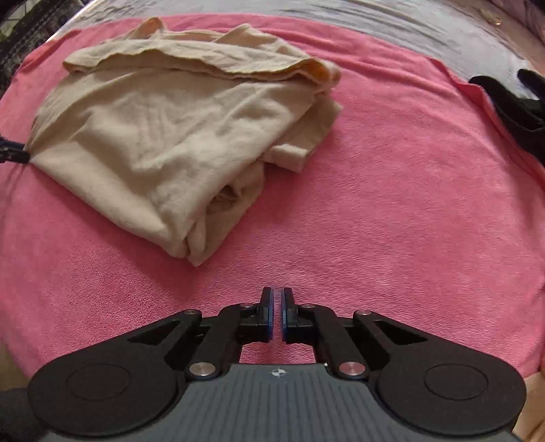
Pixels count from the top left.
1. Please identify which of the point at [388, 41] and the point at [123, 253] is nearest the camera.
the point at [123, 253]
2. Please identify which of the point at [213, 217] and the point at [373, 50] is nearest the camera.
the point at [213, 217]
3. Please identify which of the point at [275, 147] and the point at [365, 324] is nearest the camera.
the point at [365, 324]
